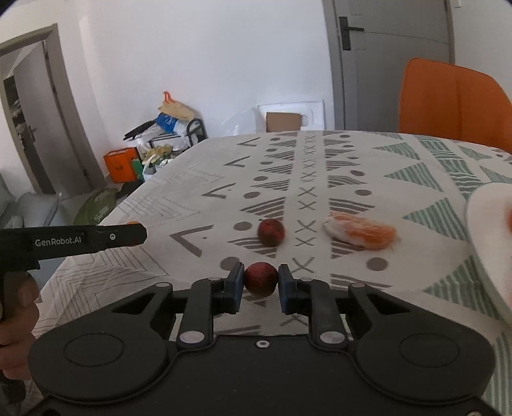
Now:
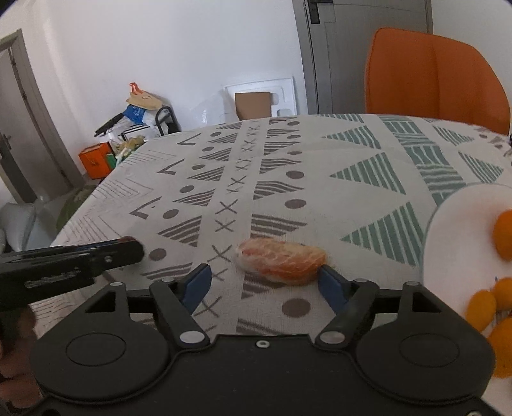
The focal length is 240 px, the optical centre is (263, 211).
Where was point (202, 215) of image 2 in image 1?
[284, 196]
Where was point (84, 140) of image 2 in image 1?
[110, 143]
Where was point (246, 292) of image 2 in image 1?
[335, 254]
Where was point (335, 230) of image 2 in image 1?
[396, 212]
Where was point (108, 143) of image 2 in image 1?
[135, 148]
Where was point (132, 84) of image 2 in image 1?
[165, 93]
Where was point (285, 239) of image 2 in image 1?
[360, 217]
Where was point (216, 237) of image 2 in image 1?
[300, 214]
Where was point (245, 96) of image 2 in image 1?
[276, 116]
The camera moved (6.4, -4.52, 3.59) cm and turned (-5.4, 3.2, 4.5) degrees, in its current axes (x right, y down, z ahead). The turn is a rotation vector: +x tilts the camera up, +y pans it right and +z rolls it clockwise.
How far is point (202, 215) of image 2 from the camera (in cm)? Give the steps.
Match in image 1: (284, 196)
Lens distortion: small
Corrected for the turn = (284, 196) rotated by (5.4, -3.2, -4.5) degrees = (269, 172)
Shift in x = 269 - 202 = 67 px
Pixels from centre = 269 - 263 = 6 px
Depth = (focal length × move right - pixels from centre × move ahead) / shift = (240 × 6.4 - 6 × 3.59) / 67 = (1536 - 21.54) / 67 = 1514.46 / 67 = 22.6 cm
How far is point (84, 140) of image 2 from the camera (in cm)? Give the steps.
Match in image 1: (110, 143)
Lens distortion: too large to triangulate
Depth ≈ 191.8 cm
